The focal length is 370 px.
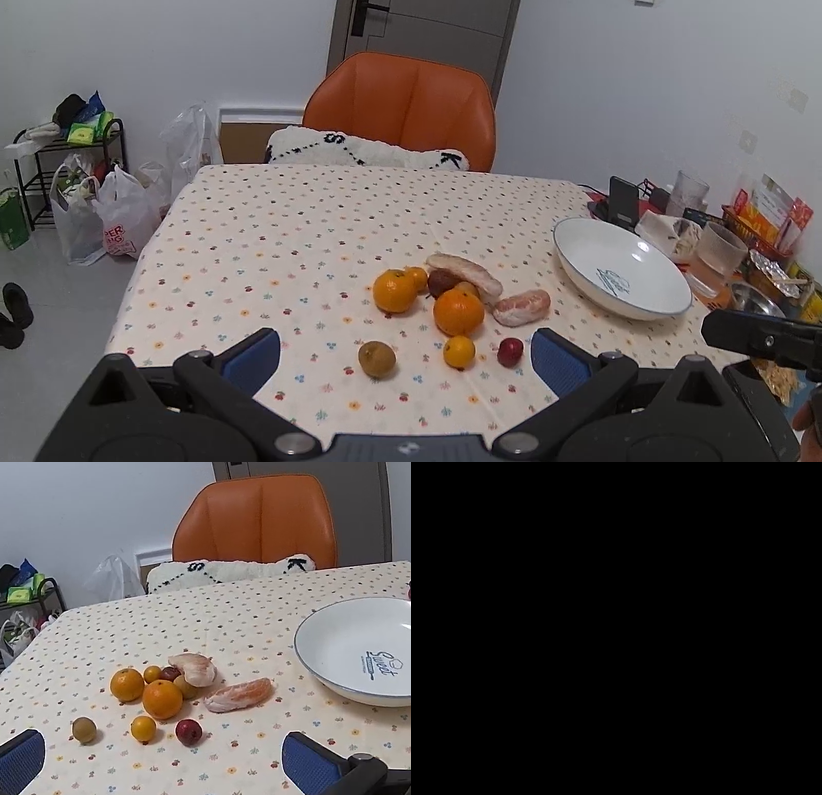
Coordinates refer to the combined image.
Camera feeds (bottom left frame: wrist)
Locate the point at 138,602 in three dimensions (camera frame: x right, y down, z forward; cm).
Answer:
(-12.8, -5.1, 69.9)

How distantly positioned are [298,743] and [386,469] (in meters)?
1.93

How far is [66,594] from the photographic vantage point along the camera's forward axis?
81.17 inches

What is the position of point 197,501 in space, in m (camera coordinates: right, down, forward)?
(-0.016, -0.367, 1.029)

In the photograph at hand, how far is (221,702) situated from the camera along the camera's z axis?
366 mm

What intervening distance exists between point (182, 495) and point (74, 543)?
2.128ft

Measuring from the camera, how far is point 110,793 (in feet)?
0.96

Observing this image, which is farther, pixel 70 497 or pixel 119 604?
pixel 70 497

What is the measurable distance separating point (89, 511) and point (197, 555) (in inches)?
42.77

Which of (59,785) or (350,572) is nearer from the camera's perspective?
(59,785)

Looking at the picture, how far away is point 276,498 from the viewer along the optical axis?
92.8 cm

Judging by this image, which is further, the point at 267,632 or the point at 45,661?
the point at 45,661

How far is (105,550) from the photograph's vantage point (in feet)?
6.34

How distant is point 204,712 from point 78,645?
11.39 inches

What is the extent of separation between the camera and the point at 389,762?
0.27 m

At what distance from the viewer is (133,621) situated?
2.019 feet

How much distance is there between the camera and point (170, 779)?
0.30m

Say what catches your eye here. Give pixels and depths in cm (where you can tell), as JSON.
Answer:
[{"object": "pale peeled segment", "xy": [194, 668], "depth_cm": 40.0}, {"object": "small red fruit", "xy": [188, 732], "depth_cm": 33.1}, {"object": "brownish-green fruit", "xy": [85, 730], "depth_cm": 35.4}, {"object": "white bowl", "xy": [325, 664]}]
